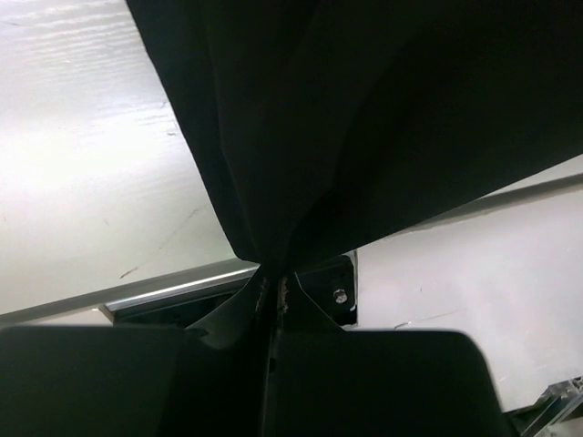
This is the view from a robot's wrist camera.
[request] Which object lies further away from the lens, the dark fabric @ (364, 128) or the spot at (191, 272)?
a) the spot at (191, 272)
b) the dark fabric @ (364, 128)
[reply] a) the spot at (191, 272)
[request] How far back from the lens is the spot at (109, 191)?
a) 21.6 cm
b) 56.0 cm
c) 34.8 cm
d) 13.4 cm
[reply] a) 21.6 cm
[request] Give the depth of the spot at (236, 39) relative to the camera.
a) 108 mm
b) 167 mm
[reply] b) 167 mm
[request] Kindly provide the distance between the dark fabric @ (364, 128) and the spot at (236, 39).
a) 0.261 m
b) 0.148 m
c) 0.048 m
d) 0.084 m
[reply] d) 0.084 m
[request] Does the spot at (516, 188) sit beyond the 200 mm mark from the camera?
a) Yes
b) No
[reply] a) Yes
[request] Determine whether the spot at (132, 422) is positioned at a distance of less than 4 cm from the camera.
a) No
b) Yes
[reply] b) Yes
